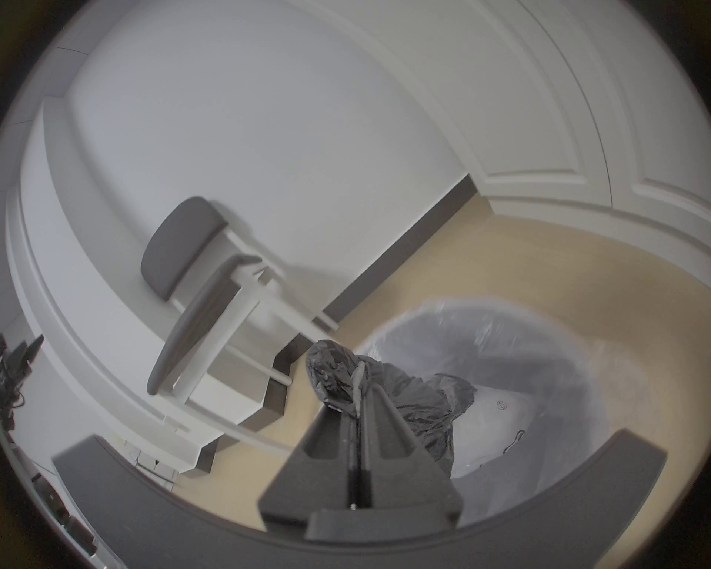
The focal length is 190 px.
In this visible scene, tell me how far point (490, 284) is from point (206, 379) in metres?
0.929

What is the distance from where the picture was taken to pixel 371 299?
771 millimetres

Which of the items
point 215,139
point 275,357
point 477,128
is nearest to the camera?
point 477,128

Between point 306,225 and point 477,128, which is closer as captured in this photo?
point 477,128

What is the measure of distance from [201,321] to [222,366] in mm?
435

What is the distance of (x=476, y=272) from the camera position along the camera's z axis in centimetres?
46.6

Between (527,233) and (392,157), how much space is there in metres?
0.522

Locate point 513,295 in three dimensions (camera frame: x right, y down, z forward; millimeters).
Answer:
(343, 21, 344)

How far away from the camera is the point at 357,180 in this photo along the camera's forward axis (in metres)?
0.642

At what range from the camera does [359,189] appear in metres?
0.655

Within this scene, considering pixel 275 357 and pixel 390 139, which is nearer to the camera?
pixel 390 139

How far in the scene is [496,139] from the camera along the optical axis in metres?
0.306

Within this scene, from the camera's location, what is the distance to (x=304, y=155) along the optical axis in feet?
1.893

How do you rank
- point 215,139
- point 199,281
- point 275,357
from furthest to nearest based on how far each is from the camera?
1. point 275,357
2. point 199,281
3. point 215,139

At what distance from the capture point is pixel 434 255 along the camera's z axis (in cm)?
66.1

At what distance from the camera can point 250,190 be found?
23.11 inches

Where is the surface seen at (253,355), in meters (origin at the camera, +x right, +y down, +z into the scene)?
(-0.431, 0.294, 0.720)

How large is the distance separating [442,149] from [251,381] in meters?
1.196

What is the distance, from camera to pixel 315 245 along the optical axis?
0.707 meters

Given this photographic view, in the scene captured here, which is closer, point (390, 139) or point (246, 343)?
point (390, 139)

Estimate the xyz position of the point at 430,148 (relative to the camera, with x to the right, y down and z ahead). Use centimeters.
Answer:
(29.6, -54.3, 62.8)

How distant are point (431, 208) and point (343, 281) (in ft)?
1.552

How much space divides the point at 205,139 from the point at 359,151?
58.0 cm
